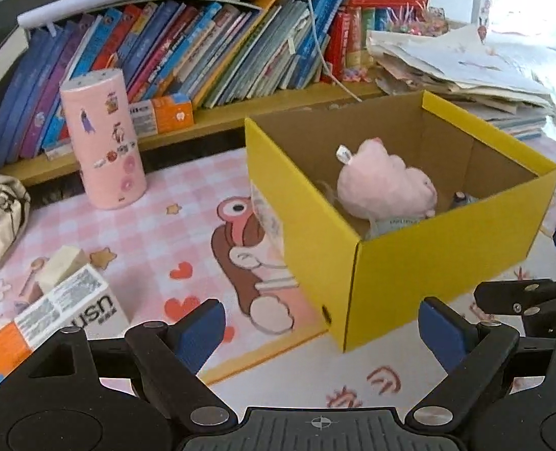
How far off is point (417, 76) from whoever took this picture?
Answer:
I'd estimate 20.1 in.
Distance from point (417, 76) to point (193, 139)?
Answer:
Approximately 14.3 in.
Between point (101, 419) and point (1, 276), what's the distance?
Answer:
I get 17.1 in.
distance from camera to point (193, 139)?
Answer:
23.6 in.
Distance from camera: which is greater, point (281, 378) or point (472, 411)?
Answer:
The more distant is point (281, 378).
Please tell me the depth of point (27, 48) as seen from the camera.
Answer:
Roughly 15.5 in from the viewpoint.
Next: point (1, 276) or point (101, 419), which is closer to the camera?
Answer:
That's point (101, 419).
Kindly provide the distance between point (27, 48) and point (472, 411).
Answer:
approx 22.6 in
